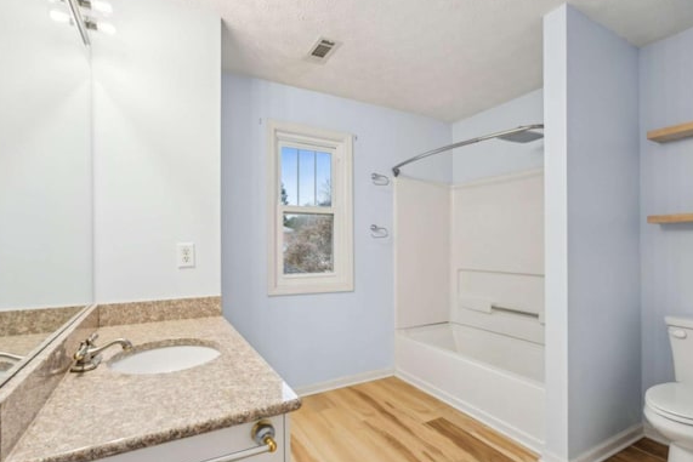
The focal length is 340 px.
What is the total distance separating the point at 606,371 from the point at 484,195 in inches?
65.3

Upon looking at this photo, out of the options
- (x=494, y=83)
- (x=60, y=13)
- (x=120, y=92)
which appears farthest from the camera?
(x=494, y=83)

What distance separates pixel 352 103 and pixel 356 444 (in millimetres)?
2549

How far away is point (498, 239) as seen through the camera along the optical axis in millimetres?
2921

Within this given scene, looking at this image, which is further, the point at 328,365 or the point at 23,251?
the point at 328,365

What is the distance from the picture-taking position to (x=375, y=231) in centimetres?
299

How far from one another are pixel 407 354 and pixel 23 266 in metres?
2.61

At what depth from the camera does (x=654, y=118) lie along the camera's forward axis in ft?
6.68

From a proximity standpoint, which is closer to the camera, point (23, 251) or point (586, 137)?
point (23, 251)

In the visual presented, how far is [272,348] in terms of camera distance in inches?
99.7

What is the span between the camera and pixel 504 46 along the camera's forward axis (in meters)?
2.12

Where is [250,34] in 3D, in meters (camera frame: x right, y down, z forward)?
(-0.56, -1.15, 2.04)

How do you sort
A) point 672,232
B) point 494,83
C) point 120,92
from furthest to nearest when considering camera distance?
point 494,83
point 672,232
point 120,92

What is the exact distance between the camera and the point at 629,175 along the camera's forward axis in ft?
6.61

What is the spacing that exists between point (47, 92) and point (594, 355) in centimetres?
260

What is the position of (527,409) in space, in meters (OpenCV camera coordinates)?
(1.06, 1.04, 1.91)

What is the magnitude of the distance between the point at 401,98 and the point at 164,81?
186cm

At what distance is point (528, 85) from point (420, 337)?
226 centimetres

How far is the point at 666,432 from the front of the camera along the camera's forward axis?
1.40 meters

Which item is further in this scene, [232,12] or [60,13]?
[232,12]

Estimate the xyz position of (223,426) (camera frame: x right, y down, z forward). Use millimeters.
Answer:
(-277, 445, 762)

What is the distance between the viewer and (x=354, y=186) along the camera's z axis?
2916 mm

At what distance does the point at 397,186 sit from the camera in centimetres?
308
